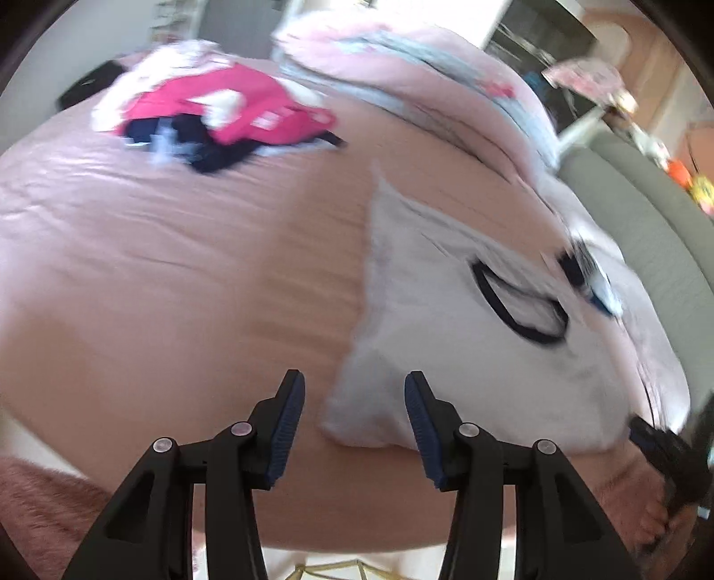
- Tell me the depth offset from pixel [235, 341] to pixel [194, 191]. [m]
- 0.06 m
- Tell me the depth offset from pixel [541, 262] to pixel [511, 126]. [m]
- 0.17 m
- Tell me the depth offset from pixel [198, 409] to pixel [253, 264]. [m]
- 0.07 m
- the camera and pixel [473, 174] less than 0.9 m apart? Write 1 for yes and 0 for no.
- 1
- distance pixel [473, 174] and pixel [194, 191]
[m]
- 0.55 m
